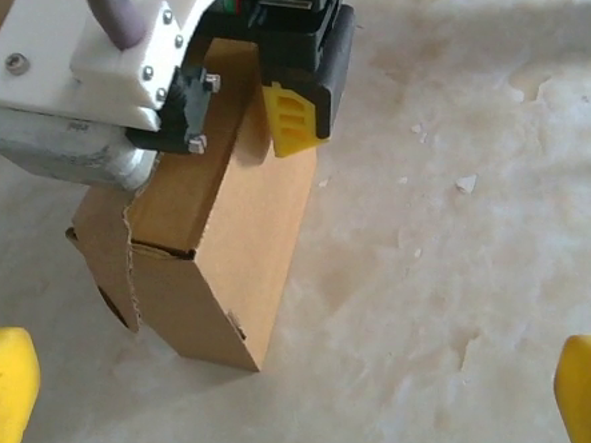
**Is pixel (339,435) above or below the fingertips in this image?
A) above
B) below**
B

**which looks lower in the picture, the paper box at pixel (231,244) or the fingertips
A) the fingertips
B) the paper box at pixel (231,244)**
A

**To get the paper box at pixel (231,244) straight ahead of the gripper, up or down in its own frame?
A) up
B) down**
B

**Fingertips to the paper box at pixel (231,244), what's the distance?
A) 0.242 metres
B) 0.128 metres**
B

